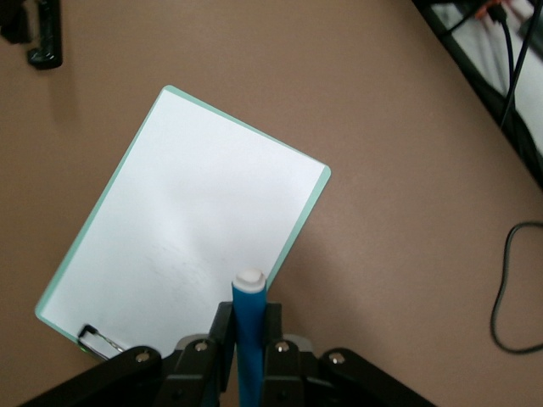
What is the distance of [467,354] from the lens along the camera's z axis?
327mm

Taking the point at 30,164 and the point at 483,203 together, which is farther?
the point at 30,164

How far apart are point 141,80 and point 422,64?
1.069 feet

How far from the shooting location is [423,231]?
1.129 ft

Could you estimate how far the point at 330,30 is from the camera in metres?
0.38

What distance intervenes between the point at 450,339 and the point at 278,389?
0.31m

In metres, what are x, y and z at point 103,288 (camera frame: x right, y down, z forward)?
(-0.193, 0.095, 0.369)

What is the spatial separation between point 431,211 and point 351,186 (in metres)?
0.09

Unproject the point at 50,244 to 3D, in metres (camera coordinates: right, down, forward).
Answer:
(-0.263, 0.047, 0.383)

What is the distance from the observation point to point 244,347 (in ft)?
0.50

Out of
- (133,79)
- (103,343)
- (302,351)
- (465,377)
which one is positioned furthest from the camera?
(133,79)

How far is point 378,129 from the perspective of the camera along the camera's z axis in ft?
1.18

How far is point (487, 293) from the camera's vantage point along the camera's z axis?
332 millimetres

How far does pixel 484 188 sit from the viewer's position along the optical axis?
13.50 inches

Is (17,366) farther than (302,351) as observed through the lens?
Yes

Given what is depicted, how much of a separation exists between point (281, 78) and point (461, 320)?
1.063 feet

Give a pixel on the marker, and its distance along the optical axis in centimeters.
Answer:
(249, 331), 14.9 centimeters

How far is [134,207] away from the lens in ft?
1.23
